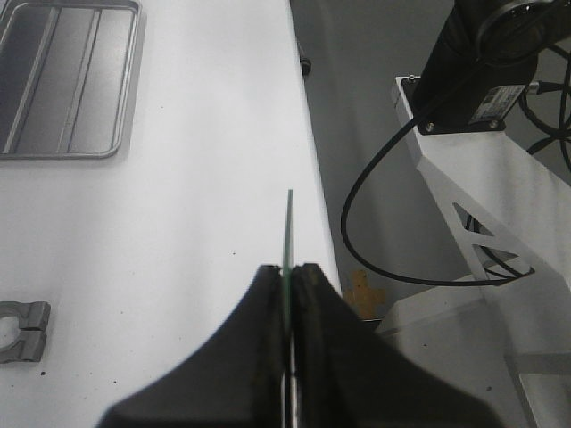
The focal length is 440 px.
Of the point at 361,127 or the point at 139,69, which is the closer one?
the point at 139,69

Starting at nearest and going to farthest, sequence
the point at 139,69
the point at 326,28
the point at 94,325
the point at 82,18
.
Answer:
the point at 94,325 → the point at 139,69 → the point at 82,18 → the point at 326,28

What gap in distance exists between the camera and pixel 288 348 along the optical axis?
4.23 inches

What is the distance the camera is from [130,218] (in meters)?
0.367

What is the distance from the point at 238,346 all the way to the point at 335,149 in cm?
137.6

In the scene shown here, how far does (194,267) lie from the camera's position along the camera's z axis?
13.71 inches

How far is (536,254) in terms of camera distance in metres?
0.427

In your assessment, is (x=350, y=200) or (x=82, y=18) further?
(x=82, y=18)

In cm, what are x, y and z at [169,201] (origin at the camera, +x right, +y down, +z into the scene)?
(-10.2, 0.6, 38.0)

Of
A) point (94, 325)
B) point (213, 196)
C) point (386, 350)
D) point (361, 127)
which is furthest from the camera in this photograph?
point (361, 127)

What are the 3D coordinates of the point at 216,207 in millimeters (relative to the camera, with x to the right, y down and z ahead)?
(-61, 11, 381)

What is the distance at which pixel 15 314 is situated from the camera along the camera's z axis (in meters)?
0.305

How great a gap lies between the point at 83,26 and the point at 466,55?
1.329ft

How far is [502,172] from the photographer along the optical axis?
17.41 inches

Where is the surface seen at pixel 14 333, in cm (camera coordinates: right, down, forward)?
(-18.7, 9.6, 30.3)

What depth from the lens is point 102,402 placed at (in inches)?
11.37

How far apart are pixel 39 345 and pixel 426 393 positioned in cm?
30.9

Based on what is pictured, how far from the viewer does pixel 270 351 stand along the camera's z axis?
8.1 centimetres

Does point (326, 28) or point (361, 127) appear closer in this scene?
point (361, 127)

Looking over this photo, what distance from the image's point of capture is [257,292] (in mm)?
107

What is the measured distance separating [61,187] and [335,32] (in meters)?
1.587

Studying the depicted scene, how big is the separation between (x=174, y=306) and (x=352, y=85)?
4.619ft

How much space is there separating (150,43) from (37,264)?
27.5 cm
